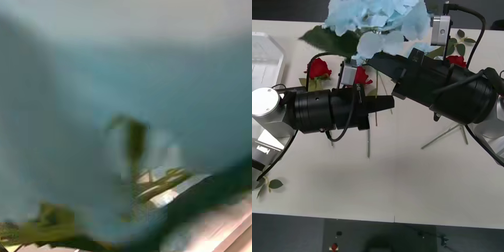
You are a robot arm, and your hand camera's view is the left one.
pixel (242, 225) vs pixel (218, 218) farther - pixel (218, 218)
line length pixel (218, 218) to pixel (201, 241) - 0.085 m
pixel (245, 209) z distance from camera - 0.548 m
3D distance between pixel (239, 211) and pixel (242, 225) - 0.080 m
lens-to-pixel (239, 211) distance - 0.579 m
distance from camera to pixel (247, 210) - 0.535 m
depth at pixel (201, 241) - 0.574 m
